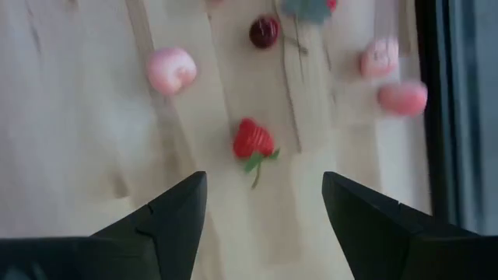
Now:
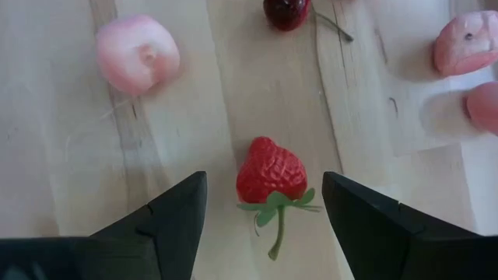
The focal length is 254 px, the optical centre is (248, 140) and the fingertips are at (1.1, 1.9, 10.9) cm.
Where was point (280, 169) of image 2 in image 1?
[258, 140]
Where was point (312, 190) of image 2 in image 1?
[278, 149]
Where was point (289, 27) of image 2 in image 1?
[265, 47]
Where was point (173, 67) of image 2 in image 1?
[193, 77]
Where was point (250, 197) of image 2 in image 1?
[240, 155]
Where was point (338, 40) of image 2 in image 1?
[298, 54]
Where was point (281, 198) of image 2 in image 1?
[259, 155]
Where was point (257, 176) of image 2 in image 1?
[245, 144]
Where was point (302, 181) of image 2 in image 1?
[271, 144]
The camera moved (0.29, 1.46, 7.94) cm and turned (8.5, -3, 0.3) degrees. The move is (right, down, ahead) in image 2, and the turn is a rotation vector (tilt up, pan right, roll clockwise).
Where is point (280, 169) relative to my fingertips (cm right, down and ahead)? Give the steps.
Same point in image 1: (258, 140)
Lens distortion: small
With the camera's turn undone = (258, 140) rotated by (-8.5, 3, -0.3) degrees = (272, 178)
Parallax in y = 178 − 169 = 9 px, too small to triangulate
Depth by eye ≈ 10.9 cm
Right of the camera = (x − centre x) × depth / focal length = (280 − 248) × 10.9 / 254 = 1.4 cm
Down from the camera = (y − centre y) × depth / focal length = (169 − 140) × 10.9 / 254 = 1.2 cm
From the fingertips = (right, down, depth) − fingertips = (1.4, 1.2, 10.9) − (1.1, 1.9, 10.9) = (0.3, -0.7, 0.0) cm
Between the fingers? yes
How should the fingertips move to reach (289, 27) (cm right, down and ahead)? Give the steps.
Same point in image 1: (265, 47)
Lens distortion: small
With the camera's turn undone = (265, 47) rotated by (-8.5, 3, -0.3) degrees = (277, 87)
Parallax in y = 87 − 27 = 60 px
Pixels from centre = 87 − 140 = -53 px
Depth = (focal length × move down − pixels from centre × move ahead) / parallax = (254 × 1.46 − (-53) × 7.94) / 60 = (370.84 − (-420.82)) / 60 = 791.66 / 60 = 13.2 cm
Right of the camera = (x − centre x) × depth / focal length = (289 − 248) × 13.2 / 254 = 2.1 cm
Down from the camera = (y − centre y) × depth / focal length = (27 − 140) × 13.2 / 254 = -5.9 cm
From the fingertips = (right, down, depth) − fingertips = (2.1, -5.9, 13.2) − (1.1, 1.9, 10.9) = (1.0, -7.8, 2.3) cm
Between the fingers? no
